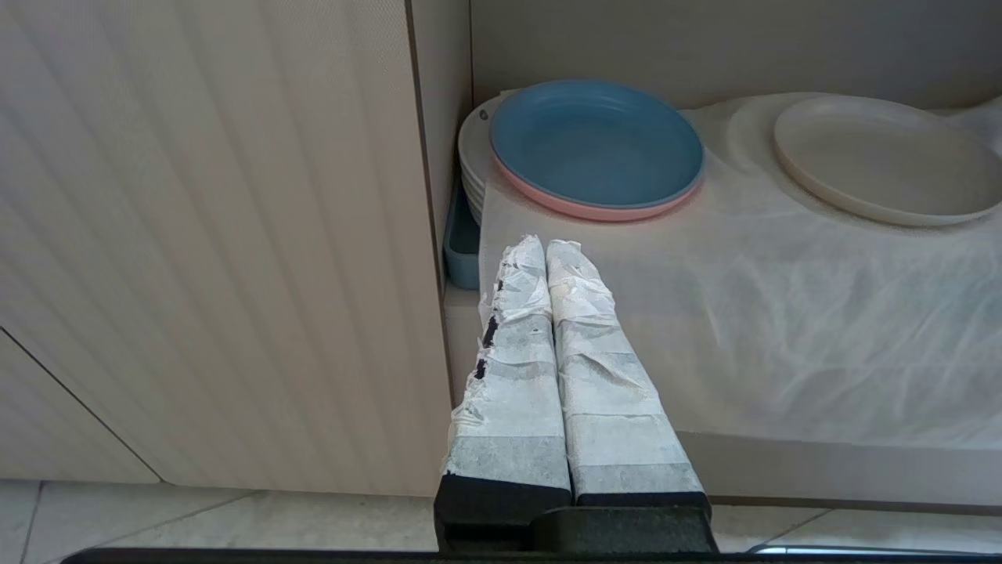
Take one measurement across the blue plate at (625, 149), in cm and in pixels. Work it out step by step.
True size ≈ 18.8 cm
Opposite edges: (491, 123), (702, 165)
Size in the image = √((702 - 491)² + (165 - 123)²) = 215 px
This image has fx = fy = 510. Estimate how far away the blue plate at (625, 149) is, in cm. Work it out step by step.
Distance from the camera = focal length · true size / size in the image = 510 · 18.8 / 215 = 44.6 cm
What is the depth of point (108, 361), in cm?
46.7
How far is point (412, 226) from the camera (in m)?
0.334
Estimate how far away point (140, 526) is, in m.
0.682
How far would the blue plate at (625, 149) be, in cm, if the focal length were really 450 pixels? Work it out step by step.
Distance from the camera = focal length · true size / size in the image = 450 · 18.8 / 215 = 39.3 cm
